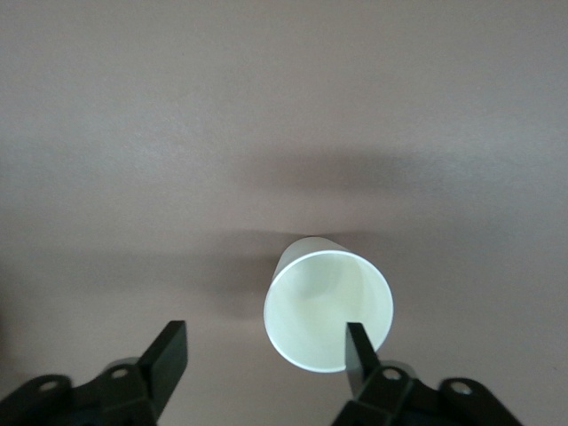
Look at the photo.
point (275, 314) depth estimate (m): 0.236
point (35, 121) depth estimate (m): 0.254
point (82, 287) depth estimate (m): 0.276
